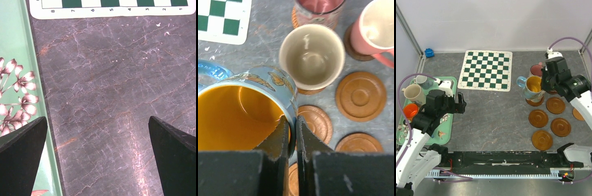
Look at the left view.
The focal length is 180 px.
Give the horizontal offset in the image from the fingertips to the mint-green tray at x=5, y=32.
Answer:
About 16 cm to the left, I think.
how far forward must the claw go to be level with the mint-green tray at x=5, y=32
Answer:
The mint-green tray at x=5, y=32: 20 cm.
